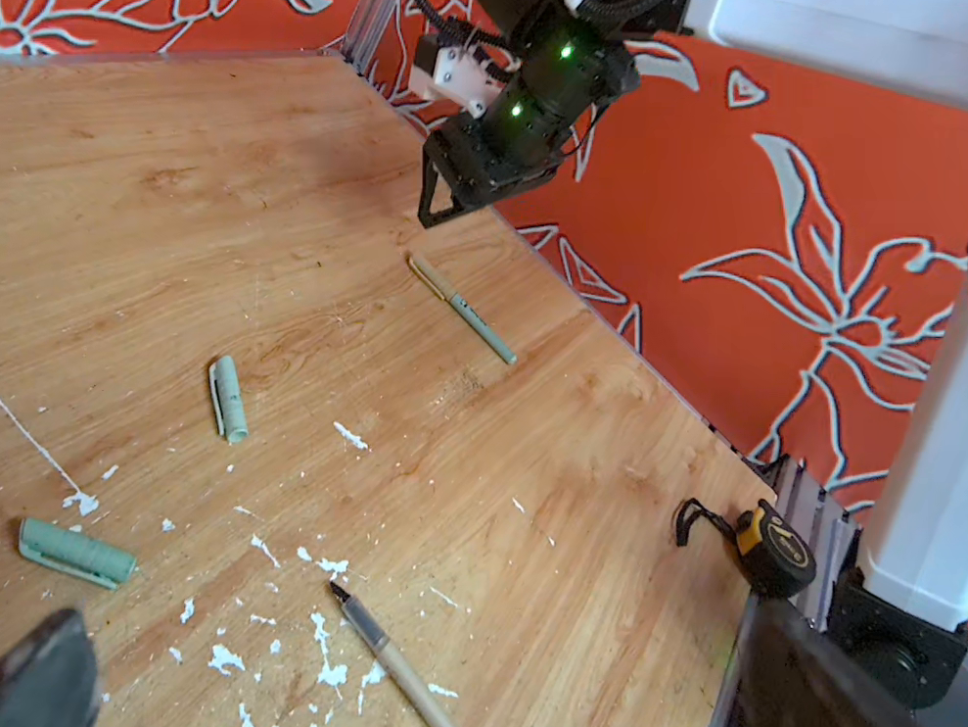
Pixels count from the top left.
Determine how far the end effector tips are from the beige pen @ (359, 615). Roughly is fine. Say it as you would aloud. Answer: Thirty-two centimetres
